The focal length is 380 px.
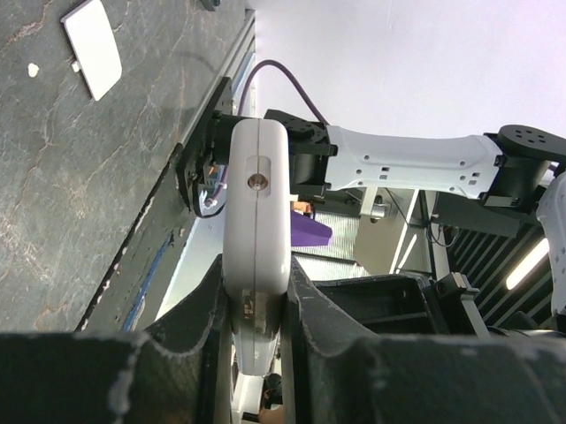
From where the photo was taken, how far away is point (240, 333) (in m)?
0.116

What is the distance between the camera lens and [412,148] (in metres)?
0.444

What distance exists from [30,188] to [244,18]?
521 mm

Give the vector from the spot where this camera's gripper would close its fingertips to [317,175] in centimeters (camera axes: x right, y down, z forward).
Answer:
(4.9, -6.2, 29.5)

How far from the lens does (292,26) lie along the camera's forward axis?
0.660 m

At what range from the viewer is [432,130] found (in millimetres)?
768

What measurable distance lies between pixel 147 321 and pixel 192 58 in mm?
268

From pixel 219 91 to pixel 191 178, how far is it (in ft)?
0.481

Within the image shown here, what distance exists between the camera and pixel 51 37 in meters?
0.182

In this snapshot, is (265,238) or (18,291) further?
(18,291)

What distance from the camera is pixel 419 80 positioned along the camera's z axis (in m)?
0.701

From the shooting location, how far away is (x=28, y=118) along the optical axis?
175 mm

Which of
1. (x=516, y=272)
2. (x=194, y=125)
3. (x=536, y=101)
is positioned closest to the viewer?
(x=194, y=125)

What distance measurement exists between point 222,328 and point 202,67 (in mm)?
397

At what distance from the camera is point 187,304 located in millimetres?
93

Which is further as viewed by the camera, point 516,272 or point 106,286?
point 516,272

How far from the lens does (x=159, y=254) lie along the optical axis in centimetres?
36.9

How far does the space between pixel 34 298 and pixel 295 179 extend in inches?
11.80

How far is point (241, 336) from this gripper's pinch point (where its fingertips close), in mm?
37

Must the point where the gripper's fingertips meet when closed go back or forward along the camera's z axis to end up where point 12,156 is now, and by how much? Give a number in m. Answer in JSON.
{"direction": "forward", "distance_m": 0.019}

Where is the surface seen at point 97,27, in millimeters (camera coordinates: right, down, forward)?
(-106, -105, 211)

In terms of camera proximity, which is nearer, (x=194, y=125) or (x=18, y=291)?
(x=18, y=291)

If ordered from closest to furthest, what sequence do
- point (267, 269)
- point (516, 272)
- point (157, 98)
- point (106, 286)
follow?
1. point (267, 269)
2. point (106, 286)
3. point (157, 98)
4. point (516, 272)

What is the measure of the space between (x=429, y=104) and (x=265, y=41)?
12.94 inches

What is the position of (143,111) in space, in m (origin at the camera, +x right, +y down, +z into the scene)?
(-0.111, -0.079, 0.296)

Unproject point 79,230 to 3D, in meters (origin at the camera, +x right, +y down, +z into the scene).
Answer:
(-0.128, 0.012, 0.231)

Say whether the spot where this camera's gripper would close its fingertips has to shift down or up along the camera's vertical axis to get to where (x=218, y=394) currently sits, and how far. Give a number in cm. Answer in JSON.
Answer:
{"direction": "down", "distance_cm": 1.8}
